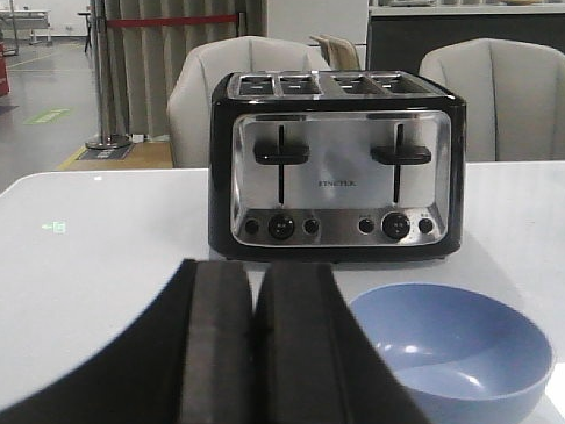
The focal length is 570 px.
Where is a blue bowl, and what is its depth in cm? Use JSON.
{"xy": [471, 360], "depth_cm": 41.7}
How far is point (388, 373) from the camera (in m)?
0.08
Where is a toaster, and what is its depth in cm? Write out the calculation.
Pixel: (337, 164)
Endpoints: (209, 166), (463, 166)
Size in the image = 463 − 209 = 254 px
True size ≈ 25.0 cm
Distance = focal length × true size ÷ size in the image = 570 × 25.0 ÷ 254 = 56.1 cm
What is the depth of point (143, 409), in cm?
6.9
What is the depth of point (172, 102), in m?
1.39
